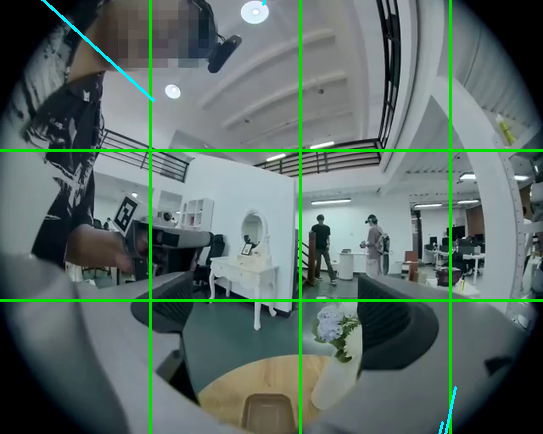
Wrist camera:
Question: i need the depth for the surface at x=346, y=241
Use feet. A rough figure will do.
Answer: 13 feet

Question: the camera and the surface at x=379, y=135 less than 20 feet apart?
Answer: yes

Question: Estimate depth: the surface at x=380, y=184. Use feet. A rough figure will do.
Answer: 9 feet

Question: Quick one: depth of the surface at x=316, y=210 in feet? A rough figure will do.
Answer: 15 feet

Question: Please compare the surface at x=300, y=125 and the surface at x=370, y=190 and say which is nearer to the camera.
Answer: the surface at x=370, y=190

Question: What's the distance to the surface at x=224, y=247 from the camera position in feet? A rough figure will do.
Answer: 8 feet

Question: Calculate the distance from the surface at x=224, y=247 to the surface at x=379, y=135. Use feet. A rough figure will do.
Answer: 17 feet

